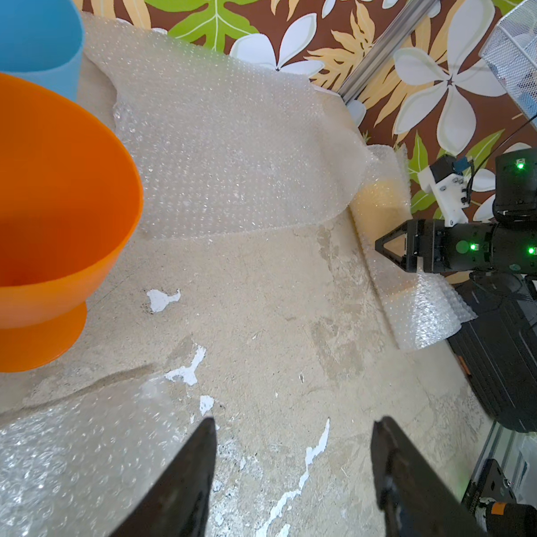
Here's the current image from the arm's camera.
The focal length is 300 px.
### What's the lateral misalignment of the bubble wrap at pixel (x=57, y=474) relative to the jaws?
158 millimetres left

### What is the vertical displacement of the bubble wrap at pixel (x=57, y=474) from the gripper axis in the gripper's frame?
115 millimetres down

### I need the approach-axis distance from the fingertips to the bubble wrap at pixel (x=57, y=474).
~56 millimetres

